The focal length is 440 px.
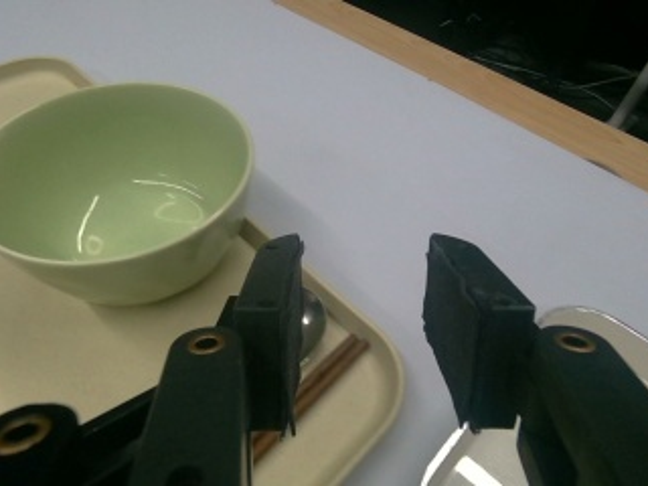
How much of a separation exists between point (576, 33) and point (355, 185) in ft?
5.433

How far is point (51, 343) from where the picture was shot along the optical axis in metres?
0.207

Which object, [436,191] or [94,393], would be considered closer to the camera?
[94,393]

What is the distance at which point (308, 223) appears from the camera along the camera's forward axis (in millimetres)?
268

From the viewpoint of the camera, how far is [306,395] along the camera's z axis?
0.633ft

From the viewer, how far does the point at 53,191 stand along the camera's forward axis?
0.231m

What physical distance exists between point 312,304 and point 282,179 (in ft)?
0.373

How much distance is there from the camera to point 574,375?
60 millimetres

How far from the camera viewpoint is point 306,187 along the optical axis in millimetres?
288

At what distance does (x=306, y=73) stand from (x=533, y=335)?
0.347 m

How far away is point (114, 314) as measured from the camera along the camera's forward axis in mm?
218

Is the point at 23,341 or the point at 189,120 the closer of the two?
the point at 23,341

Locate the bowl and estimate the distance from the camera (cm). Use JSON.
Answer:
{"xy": [100, 191], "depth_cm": 25.5}

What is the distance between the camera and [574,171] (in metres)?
0.315

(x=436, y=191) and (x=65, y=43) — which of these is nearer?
(x=436, y=191)

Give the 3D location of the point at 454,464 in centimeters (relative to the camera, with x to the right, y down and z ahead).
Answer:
(5.5, 9.3, 18.4)

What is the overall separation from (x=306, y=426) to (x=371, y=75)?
297 mm

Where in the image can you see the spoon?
(310, 320)

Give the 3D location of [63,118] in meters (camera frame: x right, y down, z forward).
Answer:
(-0.132, -0.063, 0.223)
